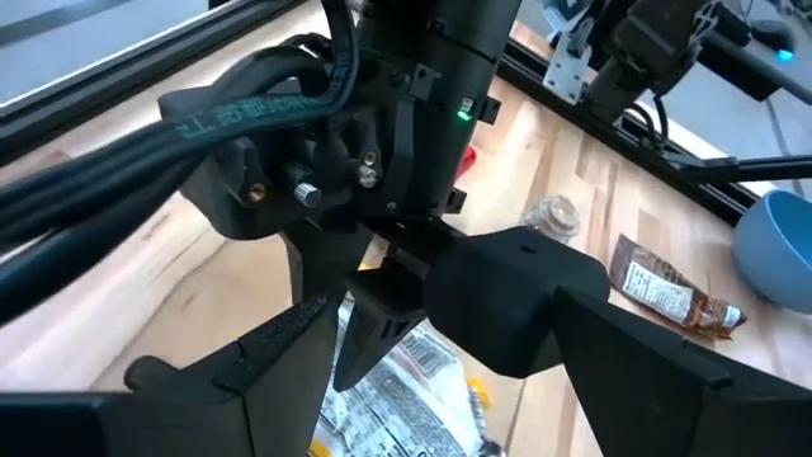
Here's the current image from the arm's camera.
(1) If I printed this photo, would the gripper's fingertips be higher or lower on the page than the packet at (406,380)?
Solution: higher
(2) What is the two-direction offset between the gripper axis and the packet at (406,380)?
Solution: left: 1.2 cm; down: 9.3 cm
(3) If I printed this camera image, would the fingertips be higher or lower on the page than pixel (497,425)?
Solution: higher
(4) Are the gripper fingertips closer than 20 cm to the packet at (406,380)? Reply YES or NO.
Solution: YES
